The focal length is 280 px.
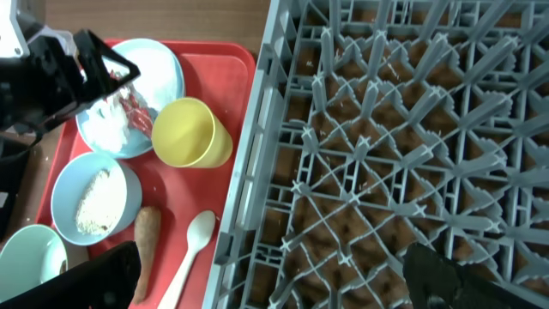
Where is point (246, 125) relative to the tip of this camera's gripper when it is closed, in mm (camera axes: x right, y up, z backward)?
(-24, 62, -174)

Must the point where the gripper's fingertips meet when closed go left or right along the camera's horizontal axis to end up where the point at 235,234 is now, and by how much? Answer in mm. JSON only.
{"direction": "left", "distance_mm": 36}

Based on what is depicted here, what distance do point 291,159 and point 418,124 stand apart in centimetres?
14.9

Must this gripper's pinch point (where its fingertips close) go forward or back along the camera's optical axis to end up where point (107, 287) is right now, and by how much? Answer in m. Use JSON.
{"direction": "back", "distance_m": 0.018}

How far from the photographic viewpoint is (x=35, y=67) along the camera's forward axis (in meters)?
0.252

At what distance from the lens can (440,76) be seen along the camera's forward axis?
32.4cm

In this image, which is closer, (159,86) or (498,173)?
(498,173)

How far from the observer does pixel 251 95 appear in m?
0.274

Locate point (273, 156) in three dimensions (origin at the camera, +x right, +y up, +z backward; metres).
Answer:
(0.002, -0.004, -0.339)

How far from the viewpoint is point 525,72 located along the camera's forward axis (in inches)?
11.64

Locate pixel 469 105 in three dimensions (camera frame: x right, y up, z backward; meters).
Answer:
(0.221, 0.054, -0.308)

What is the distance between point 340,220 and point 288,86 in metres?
0.175

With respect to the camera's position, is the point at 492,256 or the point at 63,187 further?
the point at 63,187

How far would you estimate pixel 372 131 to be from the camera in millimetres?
326

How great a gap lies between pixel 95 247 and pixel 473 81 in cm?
52.2

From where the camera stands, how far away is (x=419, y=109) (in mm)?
293

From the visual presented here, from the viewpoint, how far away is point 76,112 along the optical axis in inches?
10.97

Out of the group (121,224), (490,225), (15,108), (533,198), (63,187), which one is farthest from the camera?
(63,187)

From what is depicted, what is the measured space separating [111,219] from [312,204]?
0.272m

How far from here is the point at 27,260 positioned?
1.240ft

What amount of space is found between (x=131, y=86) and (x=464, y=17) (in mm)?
443

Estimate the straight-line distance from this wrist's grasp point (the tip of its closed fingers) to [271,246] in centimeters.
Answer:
24.0

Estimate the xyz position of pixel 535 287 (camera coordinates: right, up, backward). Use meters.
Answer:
(0.251, -0.127, -0.263)

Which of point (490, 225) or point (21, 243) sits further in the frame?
point (21, 243)

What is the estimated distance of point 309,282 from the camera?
0.313m

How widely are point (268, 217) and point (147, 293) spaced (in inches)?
7.47

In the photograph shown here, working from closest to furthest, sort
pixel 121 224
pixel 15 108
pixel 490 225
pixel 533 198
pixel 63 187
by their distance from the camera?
pixel 490 225 → pixel 15 108 → pixel 533 198 → pixel 121 224 → pixel 63 187
